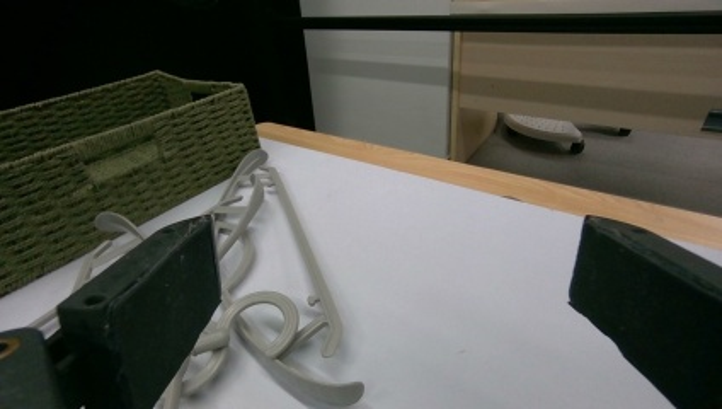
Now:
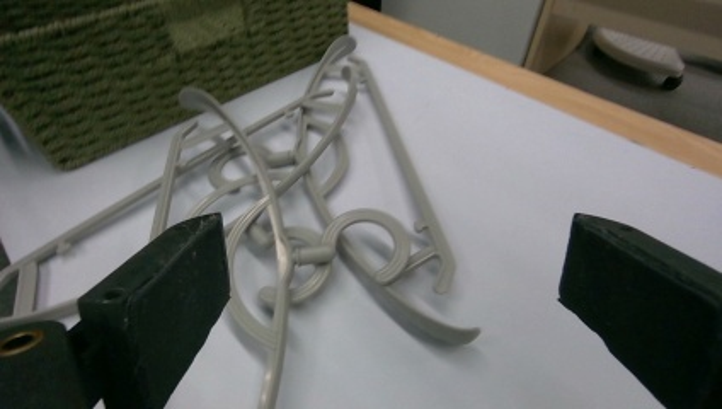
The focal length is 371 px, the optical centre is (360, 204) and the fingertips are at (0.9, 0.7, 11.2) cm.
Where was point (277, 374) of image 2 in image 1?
out of view
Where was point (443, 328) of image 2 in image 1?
[326, 388]
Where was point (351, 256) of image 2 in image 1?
[247, 337]
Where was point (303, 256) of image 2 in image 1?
[201, 344]
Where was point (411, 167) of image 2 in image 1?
[308, 250]
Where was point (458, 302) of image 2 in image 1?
[352, 364]
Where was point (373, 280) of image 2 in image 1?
[265, 355]
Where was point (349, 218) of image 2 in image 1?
[243, 303]
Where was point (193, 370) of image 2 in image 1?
out of view
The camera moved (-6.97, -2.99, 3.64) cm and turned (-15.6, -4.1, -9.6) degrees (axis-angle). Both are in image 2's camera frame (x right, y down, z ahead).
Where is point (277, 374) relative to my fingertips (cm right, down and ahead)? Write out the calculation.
Match in image 1: out of view, so can't triangulate
Depth ~ 22.8 cm
Right of the camera = (x - centre x) * depth / focal length = (277 - 360) * 22.8 / 371 = -5.1 cm
Down from the camera = (y - centre y) * depth / focal length = (374 - 204) * 22.8 / 371 = 10.4 cm
From the fingertips = (right, down, depth) - fingertips = (-5.1, 10.4, 22.8) - (0.9, 0.7, 11.2) = (-6.0, 9.7, 11.6) cm
Would the fingertips close on that exact spot? no
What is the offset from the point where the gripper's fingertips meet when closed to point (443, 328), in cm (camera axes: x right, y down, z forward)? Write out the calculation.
Match in image 1: (326, 388)
Lens distortion: small
Without the rotation = (326, 388) rotated by (15.6, 4.1, 9.6) degrees = (335, 269)
Parallax in x = 335 - 443 = -108 px
Pixels from centre = 335 - 360 = -25 px
Depth = (focal length * move right - pixels from centre * move ahead) / parallax = (371 * (-6.97) - (-25) * 3.64) / (-108) = (-2585.87 - (-91)) / (-108) = -2494.87 / (-108) = 23.1 cm
Right of the camera = (x - centre x) * depth / focal length = (443 - 360) * 23.1 / 371 = 5.2 cm
Down from the camera = (y - centre y) * depth / focal length = (328 - 204) * 23.1 / 371 = 7.7 cm
From the fingertips = (right, down, depth) - fingertips = (5.2, 7.7, 23.1) - (0.9, 0.7, 11.2) = (4.3, 7.0, 11.9) cm
Would the fingertips close on that exact spot? no
